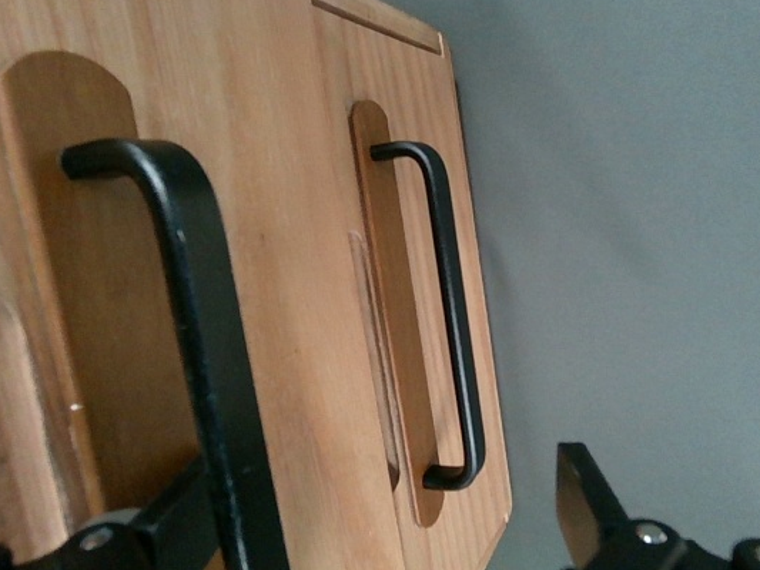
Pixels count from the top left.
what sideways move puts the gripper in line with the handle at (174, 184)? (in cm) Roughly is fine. 4 centimeters to the left
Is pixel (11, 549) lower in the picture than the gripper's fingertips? yes
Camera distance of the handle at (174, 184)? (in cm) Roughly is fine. 11 centimeters
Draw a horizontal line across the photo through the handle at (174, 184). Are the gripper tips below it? yes
